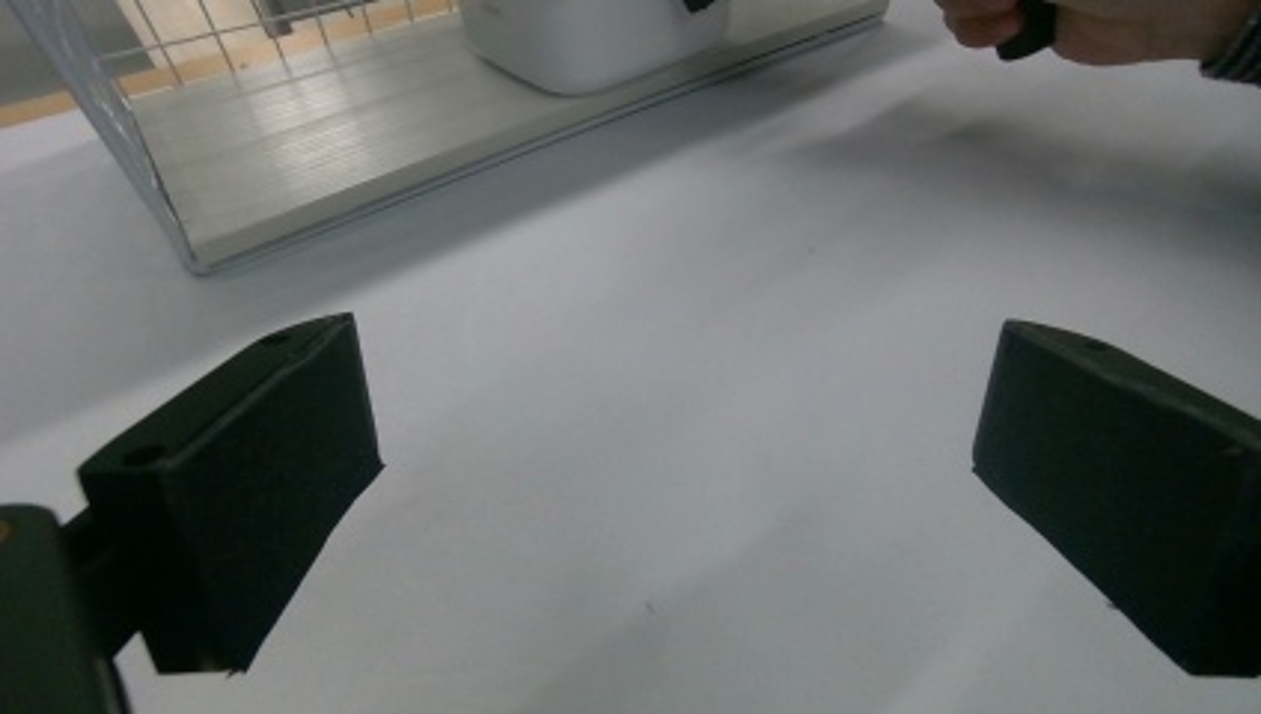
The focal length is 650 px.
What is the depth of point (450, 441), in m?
0.187
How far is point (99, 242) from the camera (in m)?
0.260
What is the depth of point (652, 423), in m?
0.189
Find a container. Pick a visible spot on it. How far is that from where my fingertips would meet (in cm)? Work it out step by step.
Where the fingertips would meet: pixel (688, 368), depth ≈ 11.2 cm
Container: pixel (596, 37), depth ≈ 28.5 cm
Forward = object depth - fingertip depth = 28.5 - 11.2 = 17.3 cm
Right of the fingertips ≈ -2.5 cm
Down from the fingertips ≈ -14.4 cm
Distance = √(forward² + right² + down²) = √(17.3² + (-2.5)² + (-14.4)²) = 22.6 cm
